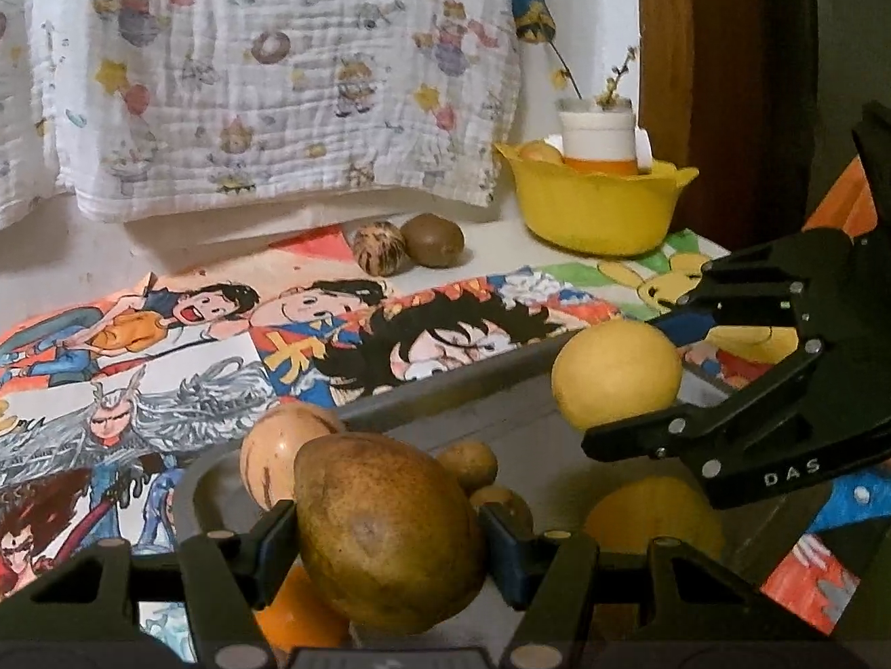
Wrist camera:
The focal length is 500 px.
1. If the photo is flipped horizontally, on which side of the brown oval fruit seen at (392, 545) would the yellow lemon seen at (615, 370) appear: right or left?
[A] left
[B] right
A
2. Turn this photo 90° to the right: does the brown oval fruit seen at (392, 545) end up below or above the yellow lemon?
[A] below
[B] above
B
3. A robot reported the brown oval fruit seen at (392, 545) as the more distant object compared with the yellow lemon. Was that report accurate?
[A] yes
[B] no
B
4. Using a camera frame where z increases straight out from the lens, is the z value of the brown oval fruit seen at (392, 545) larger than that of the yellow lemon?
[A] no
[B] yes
A
